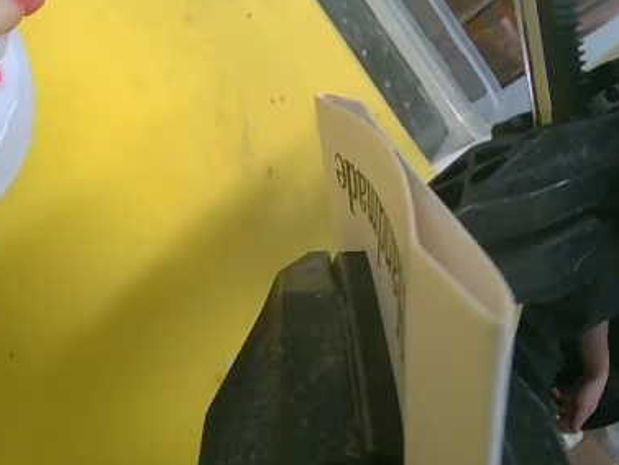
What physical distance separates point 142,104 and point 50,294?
0.277ft

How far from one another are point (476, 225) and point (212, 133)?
5.80 inches

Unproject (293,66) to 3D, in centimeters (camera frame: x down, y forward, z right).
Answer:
(-8.3, 32.7, -0.8)

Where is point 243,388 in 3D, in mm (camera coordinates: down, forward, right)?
(16, 66, -7)

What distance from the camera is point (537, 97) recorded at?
15.9cm

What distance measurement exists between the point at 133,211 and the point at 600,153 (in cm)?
12.1

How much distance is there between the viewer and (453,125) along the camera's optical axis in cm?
42.0

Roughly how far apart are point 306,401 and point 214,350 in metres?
0.125

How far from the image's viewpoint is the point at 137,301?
0.169 m

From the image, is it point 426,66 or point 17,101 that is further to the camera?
point 426,66

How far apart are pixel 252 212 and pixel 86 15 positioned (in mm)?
87

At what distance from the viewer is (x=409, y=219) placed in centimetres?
6.4

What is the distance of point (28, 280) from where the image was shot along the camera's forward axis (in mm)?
147

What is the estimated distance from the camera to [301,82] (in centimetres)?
32.3

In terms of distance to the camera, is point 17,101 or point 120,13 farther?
point 120,13

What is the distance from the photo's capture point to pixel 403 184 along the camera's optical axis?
6.8 centimetres

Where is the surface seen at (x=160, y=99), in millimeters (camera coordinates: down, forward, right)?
(-46, 222, -51)

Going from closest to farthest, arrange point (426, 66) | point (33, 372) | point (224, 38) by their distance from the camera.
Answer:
point (33, 372)
point (224, 38)
point (426, 66)

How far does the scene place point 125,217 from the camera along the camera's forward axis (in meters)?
0.181

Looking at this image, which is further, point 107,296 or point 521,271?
point 107,296

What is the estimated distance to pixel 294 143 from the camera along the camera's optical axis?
0.283m

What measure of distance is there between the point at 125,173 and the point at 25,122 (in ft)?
0.131

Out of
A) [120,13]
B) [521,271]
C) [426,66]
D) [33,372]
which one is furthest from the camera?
[426,66]
